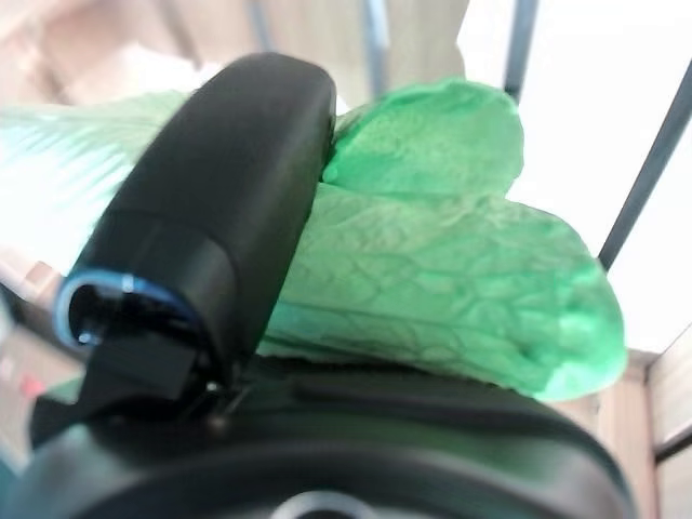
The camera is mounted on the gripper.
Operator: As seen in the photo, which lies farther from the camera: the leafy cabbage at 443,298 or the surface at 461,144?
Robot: surface at 461,144
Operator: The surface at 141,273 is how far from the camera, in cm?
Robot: 5.0
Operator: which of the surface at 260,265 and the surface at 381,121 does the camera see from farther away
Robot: surface at 381,121
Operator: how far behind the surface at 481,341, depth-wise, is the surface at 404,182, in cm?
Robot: 2.2
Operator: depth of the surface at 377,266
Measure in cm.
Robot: 7.0
